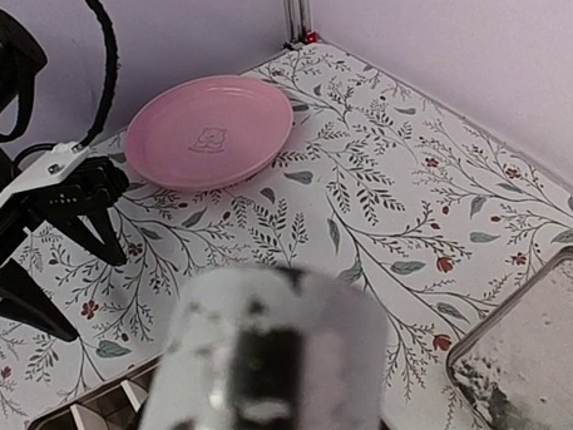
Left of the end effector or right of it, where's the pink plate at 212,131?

Left, judging by the image.

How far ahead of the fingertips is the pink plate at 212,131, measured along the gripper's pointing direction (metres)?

0.419m in the pointing direction.

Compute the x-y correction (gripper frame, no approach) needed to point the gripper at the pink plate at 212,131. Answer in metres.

Move 0.043m to the left and 0.092m down.

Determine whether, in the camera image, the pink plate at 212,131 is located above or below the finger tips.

The pink plate at 212,131 appears above the finger tips in the camera image.

